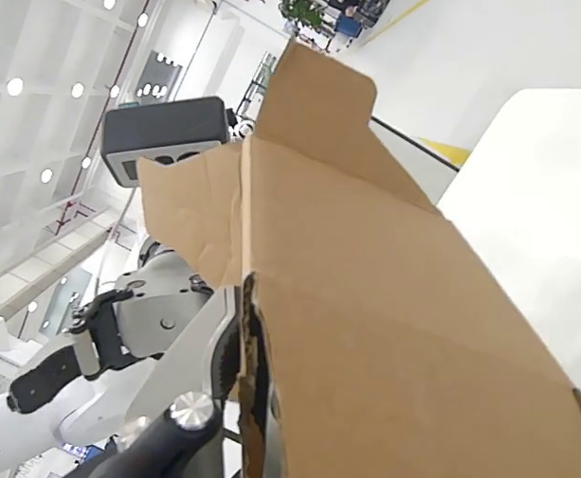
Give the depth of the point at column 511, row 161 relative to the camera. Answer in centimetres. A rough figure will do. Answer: Approximately 47 centimetres.
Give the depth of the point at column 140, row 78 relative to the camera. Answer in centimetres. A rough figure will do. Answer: Around 636 centimetres.
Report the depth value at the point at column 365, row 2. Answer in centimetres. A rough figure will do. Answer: That's 478 centimetres.
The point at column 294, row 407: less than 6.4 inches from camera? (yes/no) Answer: Yes.
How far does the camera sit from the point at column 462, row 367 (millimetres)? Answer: Depth: 96 millimetres.
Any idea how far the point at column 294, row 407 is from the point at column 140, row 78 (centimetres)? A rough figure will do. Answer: 702 centimetres
